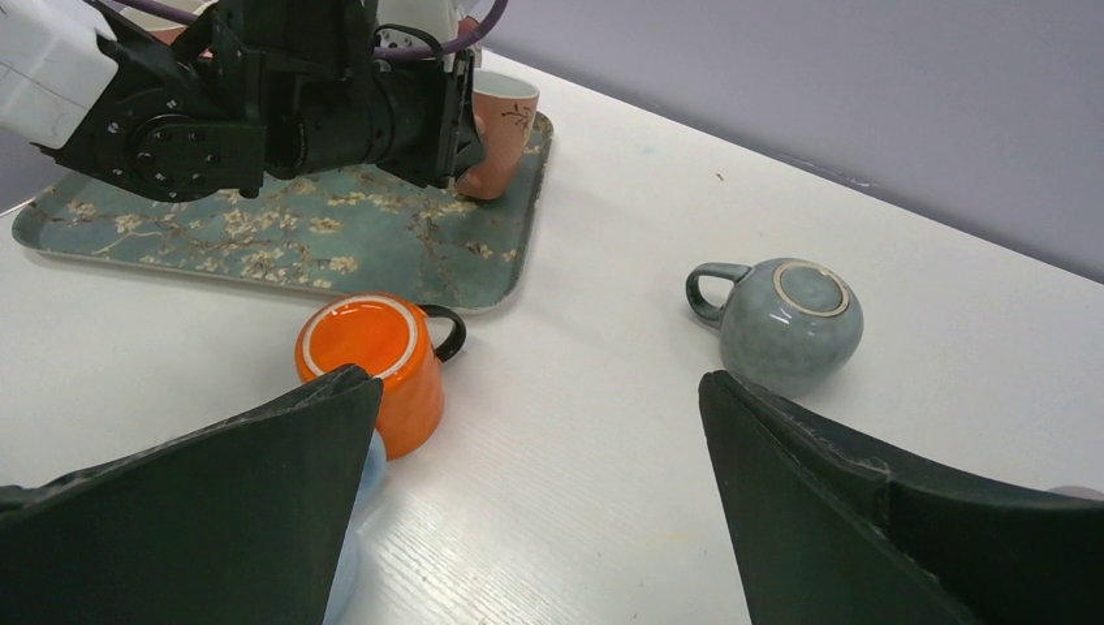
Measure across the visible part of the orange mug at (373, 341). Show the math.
Physical size ≈ 10.1 cm
Edges: (332, 304), (443, 404)
Size in the image = √((443 − 332)² + (404 − 304)²) = 149 px
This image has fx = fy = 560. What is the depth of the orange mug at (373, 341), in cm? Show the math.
Depth = focal length × physical size ÷ size in the image = 560 × 10.1 ÷ 149 = 38.0 cm
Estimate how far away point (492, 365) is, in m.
0.439
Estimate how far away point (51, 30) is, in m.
0.215
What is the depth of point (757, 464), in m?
0.113
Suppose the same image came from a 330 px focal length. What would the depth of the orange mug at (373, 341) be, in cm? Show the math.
Depth = focal length × physical size ÷ size in the image = 330 × 10.1 ÷ 149 = 22.4 cm
